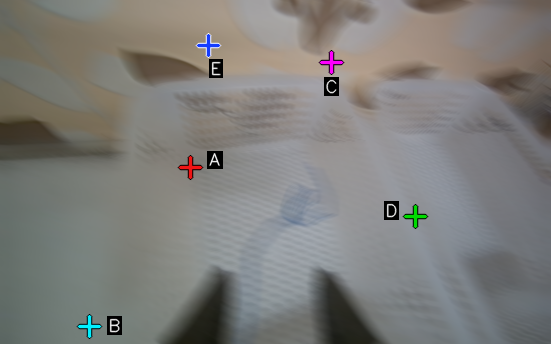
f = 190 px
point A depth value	27.6 cm
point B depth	19.8 cm
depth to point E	21.4 cm
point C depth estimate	26.3 cm
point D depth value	19.6 cm
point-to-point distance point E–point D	27.8 cm
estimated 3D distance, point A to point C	24.0 cm
